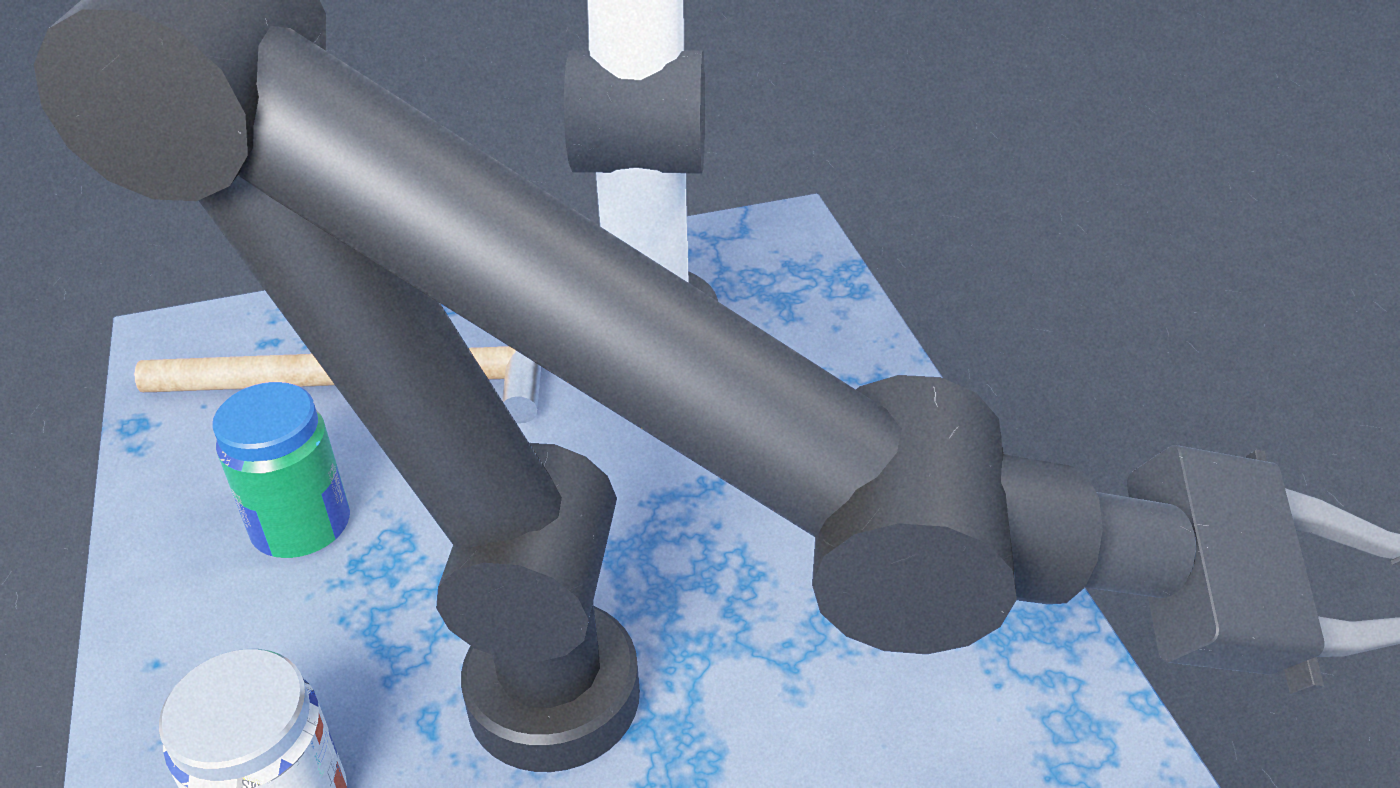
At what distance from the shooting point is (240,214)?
48.9cm

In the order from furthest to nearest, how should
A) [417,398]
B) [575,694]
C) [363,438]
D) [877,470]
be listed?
[363,438]
[575,694]
[417,398]
[877,470]

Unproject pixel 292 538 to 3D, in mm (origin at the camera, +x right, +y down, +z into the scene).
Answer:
(-264, 94, 805)

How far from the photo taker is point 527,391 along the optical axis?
90.9 cm

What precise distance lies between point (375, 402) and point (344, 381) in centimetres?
1.6

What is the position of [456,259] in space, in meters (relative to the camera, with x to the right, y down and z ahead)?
(-0.091, -0.050, 0.463)

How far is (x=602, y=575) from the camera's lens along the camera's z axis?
0.808 meters

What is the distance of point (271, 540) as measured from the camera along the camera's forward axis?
806mm

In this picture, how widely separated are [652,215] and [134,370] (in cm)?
43.4

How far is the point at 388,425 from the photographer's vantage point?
558 mm

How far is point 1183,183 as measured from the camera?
96.38 inches

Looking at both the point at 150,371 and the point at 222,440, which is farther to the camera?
the point at 150,371

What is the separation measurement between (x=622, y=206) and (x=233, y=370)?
12.75 inches

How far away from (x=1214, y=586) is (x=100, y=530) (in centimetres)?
70.5

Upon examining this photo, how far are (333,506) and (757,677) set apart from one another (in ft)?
0.984

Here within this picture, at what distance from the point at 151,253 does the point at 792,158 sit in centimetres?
125.7

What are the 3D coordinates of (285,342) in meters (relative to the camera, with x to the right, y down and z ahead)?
(-0.333, -0.041, 0.996)

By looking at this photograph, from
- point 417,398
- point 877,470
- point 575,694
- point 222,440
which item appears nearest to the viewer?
point 877,470

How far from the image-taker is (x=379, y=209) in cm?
46.0

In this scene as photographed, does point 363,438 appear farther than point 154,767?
Yes

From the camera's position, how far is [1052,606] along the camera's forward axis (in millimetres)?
783

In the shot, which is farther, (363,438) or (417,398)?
(363,438)

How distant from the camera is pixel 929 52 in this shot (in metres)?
2.891
